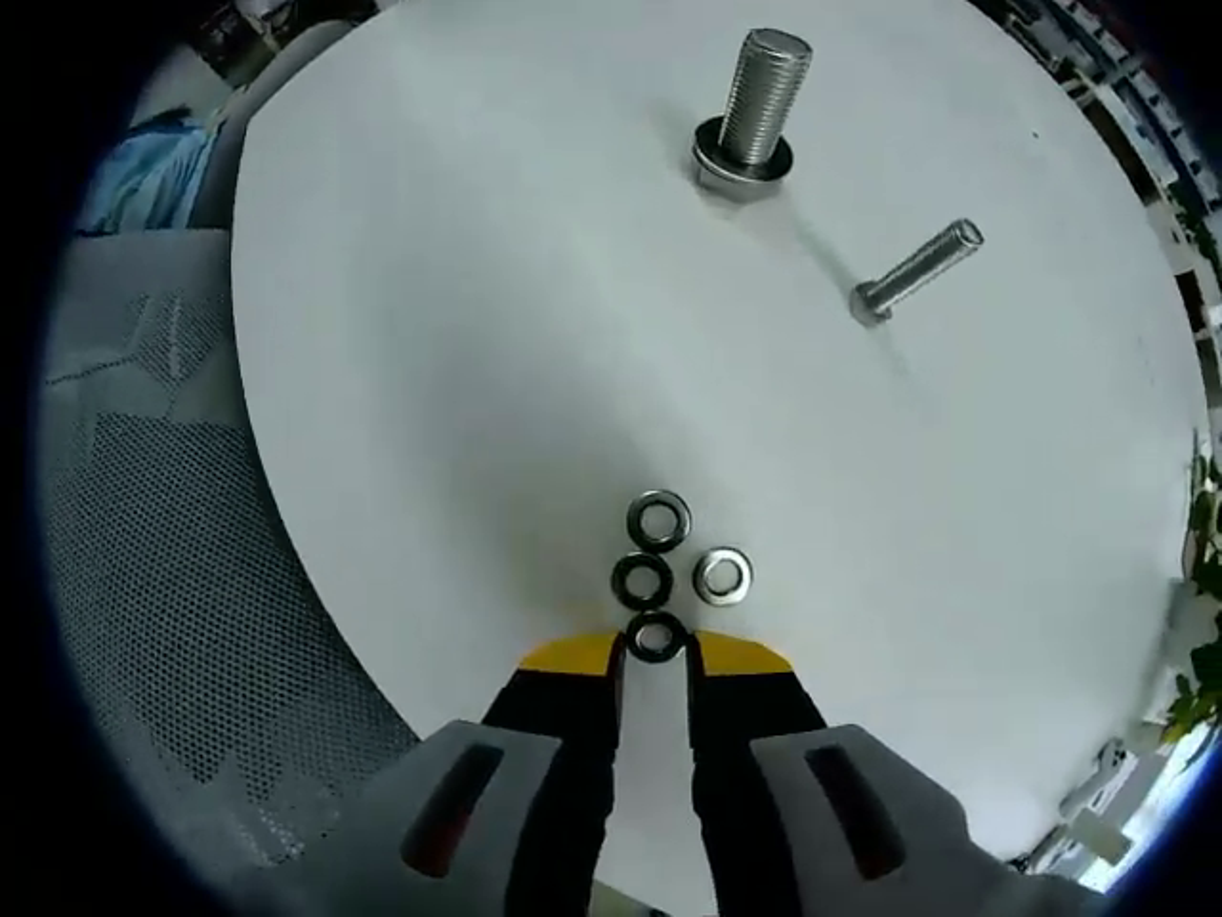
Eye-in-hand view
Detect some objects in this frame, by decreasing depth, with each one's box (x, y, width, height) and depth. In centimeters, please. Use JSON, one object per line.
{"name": "large silver bolt", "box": [852, 220, 133, 105], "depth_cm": 11.7}
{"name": "black washer", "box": [693, 117, 101, 66], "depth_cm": 10.8}

